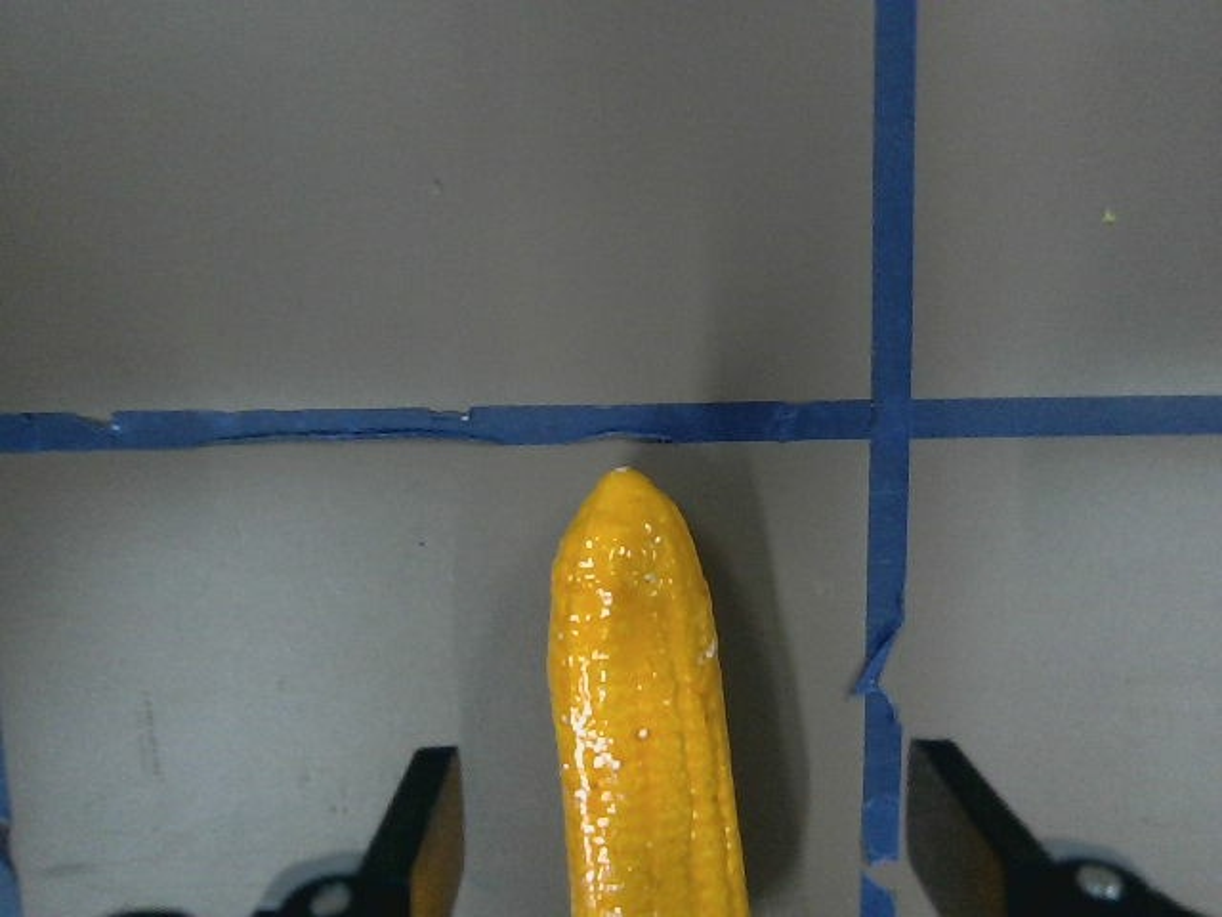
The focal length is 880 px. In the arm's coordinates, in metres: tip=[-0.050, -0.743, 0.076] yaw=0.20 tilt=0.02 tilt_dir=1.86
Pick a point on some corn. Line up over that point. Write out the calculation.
Corn: pixel (648, 707)
Spot straight below the gripper: (670, 711)
Gap right in the picture ≈ -0.005 m
Gap up in the picture ≈ 0.001 m
Picture right, in the arm's axes = (cos(yaw), sin(yaw)) = (cos(0.20), sin(0.20)) = (0.980, 0.199)
Picture up, in the arm's axes = (-sin(yaw), cos(yaw)) = (-0.199, 0.980)
Move = gap right × picture right + gap up × picture up = -0.005 × (0.980, 0.199) + 0.001 × (-0.199, 0.980) = (-0.005, 0.000) m
Goal = tip + move = (-0.050, -0.743) + (-0.005, 0.000) = (-0.055, -0.743) m
Length of the move = √((-0.005)² + 0.000²) = 0.005 m
Lined up to begin with (within 0.02 m)? 0.005 < 0.02, so yes
